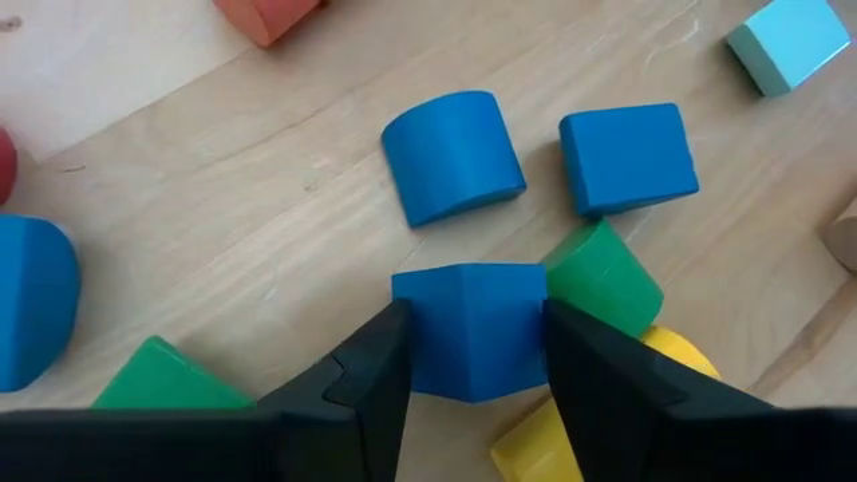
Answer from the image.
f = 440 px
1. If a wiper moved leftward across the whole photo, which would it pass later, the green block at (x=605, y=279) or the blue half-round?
The blue half-round
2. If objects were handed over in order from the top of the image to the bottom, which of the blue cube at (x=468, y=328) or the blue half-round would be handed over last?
The blue cube
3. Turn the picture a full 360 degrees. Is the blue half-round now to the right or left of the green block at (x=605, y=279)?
Left
